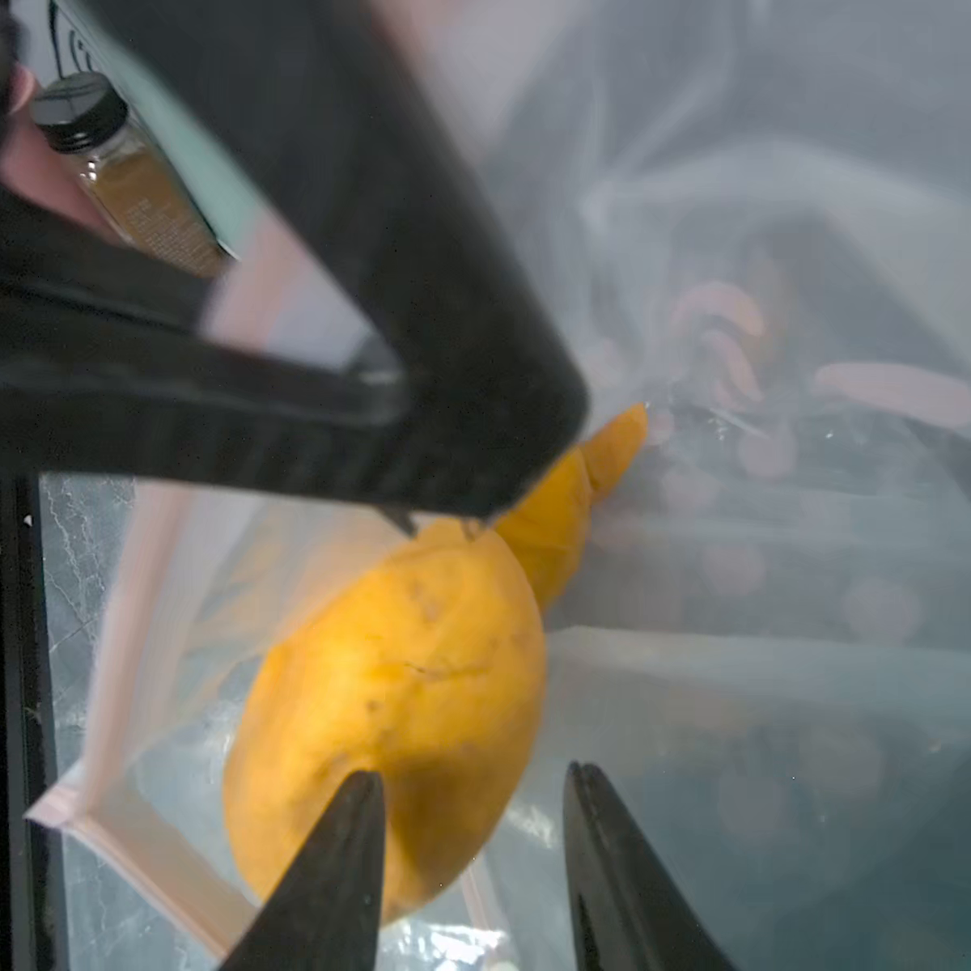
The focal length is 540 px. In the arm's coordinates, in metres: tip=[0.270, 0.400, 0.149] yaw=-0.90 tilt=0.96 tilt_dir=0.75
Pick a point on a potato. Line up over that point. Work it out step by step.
Potato: at (400, 673)
Spot straight below the gripper: (478, 792)
Error right in the image ≈ -0.012 m
Error up in the image ≈ 0.017 m
Image right, in the arm's axes = (cos(yaw), sin(yaw)) = (cos(-0.90), sin(-0.90)) = (0.622, -0.783)
Image up, in the arm's axes = (-sin(yaw), cos(yaw)) = (0.783, 0.622)
Move = error right × image right + error up × image up = -0.012 × (0.622, -0.783) + 0.017 × (0.783, 0.622) = (0.006, 0.020) m
Target = tip + move = (0.270, 0.400) + (0.006, 0.020) = (0.276, 0.420) m
Distance to move = √(0.006² + 0.020²) = 0.021 m
Already lined up (within 0.02 m)? 0.021 ≥ 0.02, so no
